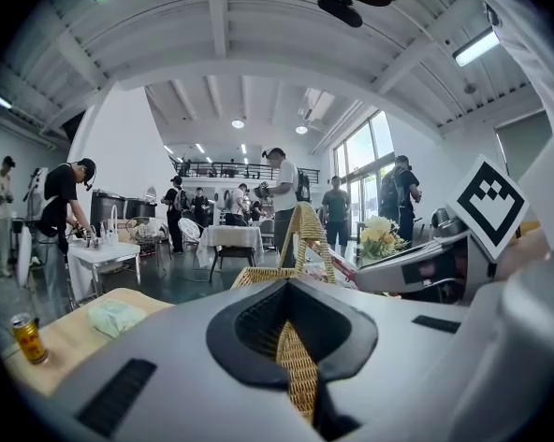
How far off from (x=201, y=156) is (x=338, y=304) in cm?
740.6

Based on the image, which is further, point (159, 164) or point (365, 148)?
point (365, 148)

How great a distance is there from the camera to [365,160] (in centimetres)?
409.0

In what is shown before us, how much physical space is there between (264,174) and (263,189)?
525.8 centimetres

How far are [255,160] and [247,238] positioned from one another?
5.62 meters

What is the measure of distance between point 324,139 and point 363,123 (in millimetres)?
1806

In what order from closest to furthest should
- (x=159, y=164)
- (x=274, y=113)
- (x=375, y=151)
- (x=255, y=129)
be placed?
(x=159, y=164)
(x=375, y=151)
(x=274, y=113)
(x=255, y=129)

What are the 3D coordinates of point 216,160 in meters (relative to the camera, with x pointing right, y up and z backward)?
(-2.847, 2.809, -5.983)

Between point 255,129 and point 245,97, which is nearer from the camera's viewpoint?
point 245,97

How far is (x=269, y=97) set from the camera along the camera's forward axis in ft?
14.25

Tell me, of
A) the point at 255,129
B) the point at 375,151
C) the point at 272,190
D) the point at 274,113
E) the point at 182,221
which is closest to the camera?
the point at 272,190

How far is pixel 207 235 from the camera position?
1.48m

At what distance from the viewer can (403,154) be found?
7.965 ft

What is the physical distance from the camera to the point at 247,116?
209.78 inches

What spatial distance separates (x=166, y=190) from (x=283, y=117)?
17.523 ft

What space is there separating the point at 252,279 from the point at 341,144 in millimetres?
6841

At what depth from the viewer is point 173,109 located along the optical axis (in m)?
4.16

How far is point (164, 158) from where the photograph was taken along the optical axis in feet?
9.64

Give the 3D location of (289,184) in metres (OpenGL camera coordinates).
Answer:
(0.125, 0.365, -1.369)

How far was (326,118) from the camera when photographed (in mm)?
4712

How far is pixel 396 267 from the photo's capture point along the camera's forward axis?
0.334 ft

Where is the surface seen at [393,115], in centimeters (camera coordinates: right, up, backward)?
(170.6, 154.2, -135.7)

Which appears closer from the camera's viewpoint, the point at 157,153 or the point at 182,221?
the point at 182,221
